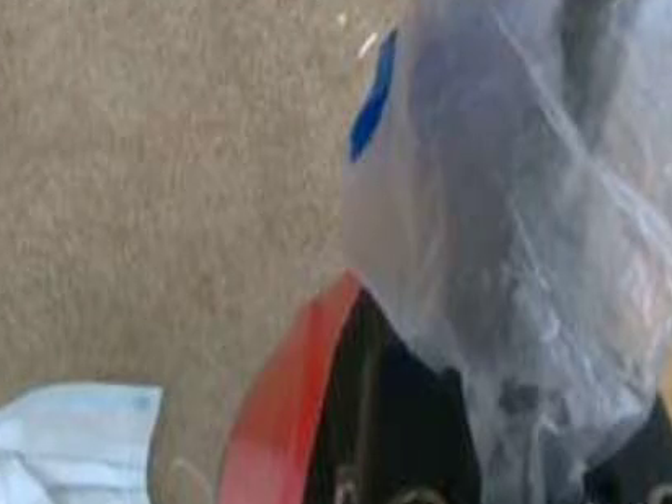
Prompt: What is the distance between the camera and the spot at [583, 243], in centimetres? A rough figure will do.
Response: Its depth is about 10 cm.

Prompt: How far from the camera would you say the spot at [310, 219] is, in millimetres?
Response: Around 494 mm.

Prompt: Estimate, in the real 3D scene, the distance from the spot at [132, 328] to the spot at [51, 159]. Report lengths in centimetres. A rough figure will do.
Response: About 8 cm apart.

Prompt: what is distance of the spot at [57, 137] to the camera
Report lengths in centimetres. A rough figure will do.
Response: 47 cm.

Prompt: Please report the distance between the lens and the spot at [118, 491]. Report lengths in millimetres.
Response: It's 427 mm away.

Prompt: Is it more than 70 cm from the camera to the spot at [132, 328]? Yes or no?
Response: no

